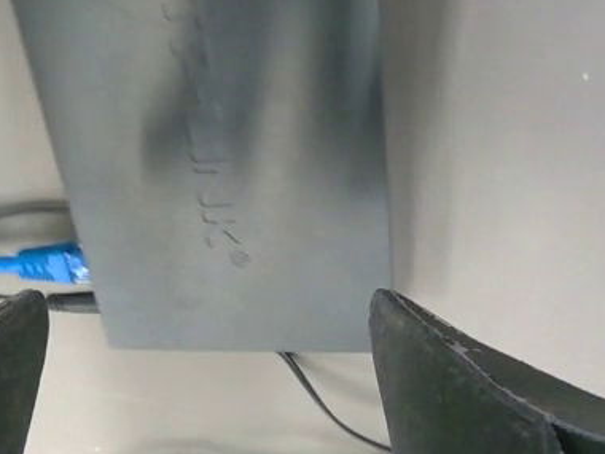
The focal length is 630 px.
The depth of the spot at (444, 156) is 19.8 cm.
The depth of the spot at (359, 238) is 18.6 cm.
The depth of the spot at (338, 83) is 16.6 cm.
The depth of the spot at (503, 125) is 19.1 cm.
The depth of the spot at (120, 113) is 17.5 cm.
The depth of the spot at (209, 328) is 20.8 cm.
